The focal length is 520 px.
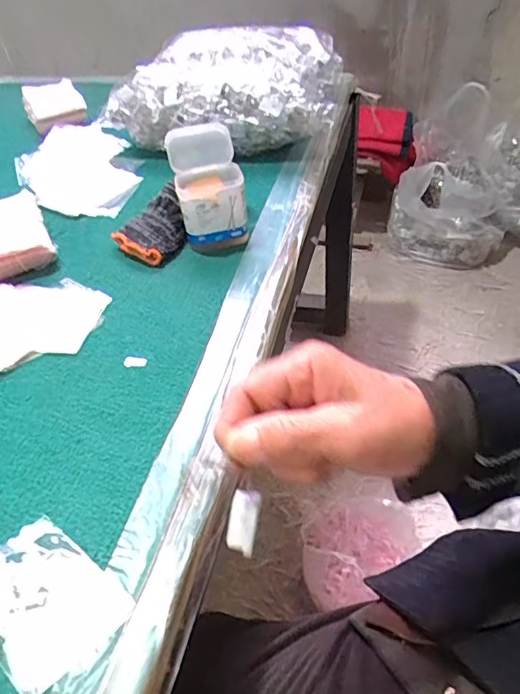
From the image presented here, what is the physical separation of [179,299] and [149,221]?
4.24 inches

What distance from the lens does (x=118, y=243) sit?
535 mm

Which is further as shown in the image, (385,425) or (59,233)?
(59,233)

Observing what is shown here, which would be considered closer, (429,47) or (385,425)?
(385,425)

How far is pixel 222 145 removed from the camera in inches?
20.55

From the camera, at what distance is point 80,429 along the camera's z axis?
14.94 inches

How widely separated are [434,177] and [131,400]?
1.207 m

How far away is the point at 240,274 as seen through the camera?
0.501 meters

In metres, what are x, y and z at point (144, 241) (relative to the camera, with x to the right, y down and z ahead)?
(-0.116, -0.106, 0.525)

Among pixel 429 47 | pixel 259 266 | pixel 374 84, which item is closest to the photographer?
pixel 259 266

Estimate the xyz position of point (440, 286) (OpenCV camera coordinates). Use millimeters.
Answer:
(481, -161, 1382)

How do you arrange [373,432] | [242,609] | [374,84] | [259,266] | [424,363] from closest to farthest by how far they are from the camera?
[373,432] < [259,266] < [242,609] < [424,363] < [374,84]

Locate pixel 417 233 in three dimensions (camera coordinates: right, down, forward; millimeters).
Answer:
(432, -311, 1419)

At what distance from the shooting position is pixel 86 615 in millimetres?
285

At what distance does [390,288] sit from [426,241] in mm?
172

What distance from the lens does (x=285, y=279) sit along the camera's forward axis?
0.493m

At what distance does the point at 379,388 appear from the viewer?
0.258m

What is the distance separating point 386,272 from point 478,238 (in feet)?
0.831

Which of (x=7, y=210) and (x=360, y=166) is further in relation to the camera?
(x=360, y=166)

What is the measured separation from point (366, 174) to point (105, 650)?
1377 mm

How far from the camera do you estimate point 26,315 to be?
473 mm

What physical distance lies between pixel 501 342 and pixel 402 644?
1.015 m

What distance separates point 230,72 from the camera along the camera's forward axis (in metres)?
0.690
